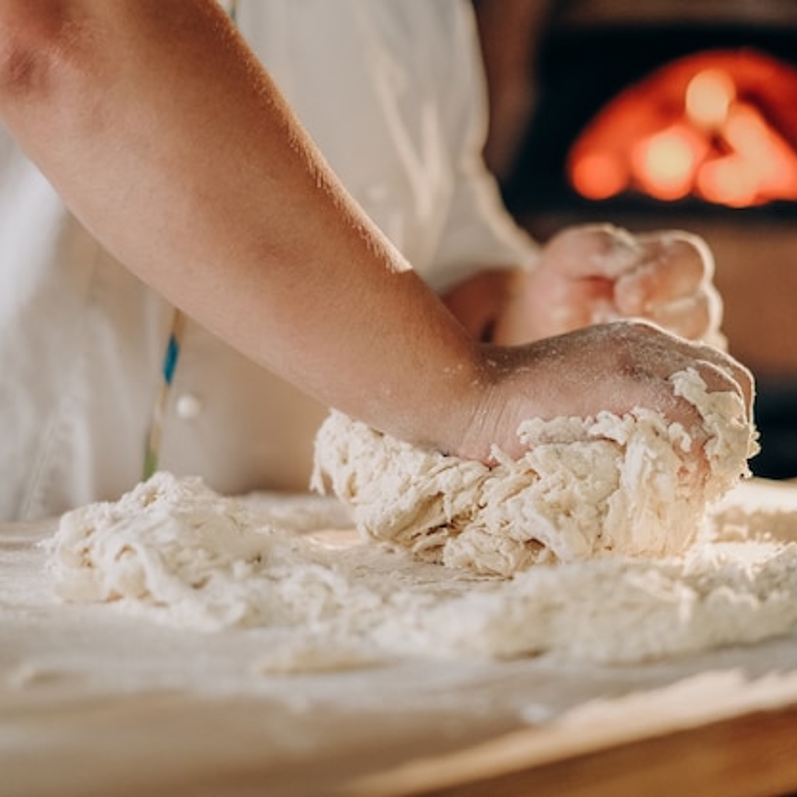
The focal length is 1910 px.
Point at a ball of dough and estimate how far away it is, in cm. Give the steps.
Location: (543, 486)
Edges: (318, 486), (746, 471)
Apparent size = √((746 − 318)² + (486 − 471)²) = 428 px
Real size ≈ 17.5 cm
Depth = focal length × real size ÷ apparent size = 1910 × 17.5 ÷ 428 = 78.1 cm
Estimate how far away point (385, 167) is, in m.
1.142
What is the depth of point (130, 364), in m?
1.000
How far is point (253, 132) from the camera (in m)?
0.732
